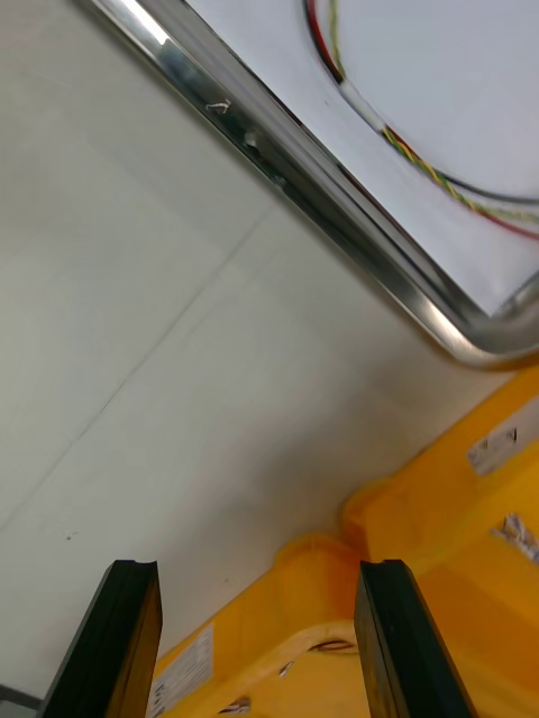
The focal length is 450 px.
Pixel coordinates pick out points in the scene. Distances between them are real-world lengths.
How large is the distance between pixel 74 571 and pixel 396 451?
227mm

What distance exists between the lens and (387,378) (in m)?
0.242

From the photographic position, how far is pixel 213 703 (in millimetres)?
256

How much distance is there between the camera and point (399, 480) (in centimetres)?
26.3

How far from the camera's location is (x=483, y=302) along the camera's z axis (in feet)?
0.730

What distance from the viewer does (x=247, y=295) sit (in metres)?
0.218

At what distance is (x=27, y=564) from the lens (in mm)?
292

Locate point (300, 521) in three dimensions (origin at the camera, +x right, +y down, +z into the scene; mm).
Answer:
(26, 104, 284)

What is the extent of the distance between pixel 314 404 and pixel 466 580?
18.9cm

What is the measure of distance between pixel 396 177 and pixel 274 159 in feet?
0.178

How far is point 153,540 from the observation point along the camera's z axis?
0.936 feet

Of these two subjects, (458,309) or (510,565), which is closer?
(458,309)

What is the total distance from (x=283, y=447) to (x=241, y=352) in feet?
0.208

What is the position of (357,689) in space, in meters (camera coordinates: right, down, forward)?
(0.083, 0.280, 0.371)

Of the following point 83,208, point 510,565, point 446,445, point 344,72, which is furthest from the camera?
point 510,565

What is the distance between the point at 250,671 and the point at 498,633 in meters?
0.171

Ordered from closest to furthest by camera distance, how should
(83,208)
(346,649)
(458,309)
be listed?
(83,208), (458,309), (346,649)

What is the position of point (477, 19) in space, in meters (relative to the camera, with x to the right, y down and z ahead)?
(0.084, -0.130, 0.169)

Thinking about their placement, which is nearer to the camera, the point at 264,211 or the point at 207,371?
the point at 264,211

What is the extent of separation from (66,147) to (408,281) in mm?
163

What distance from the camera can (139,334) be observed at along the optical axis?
22.2 cm

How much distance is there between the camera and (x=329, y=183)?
193 millimetres

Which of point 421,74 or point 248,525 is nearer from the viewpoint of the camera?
point 421,74
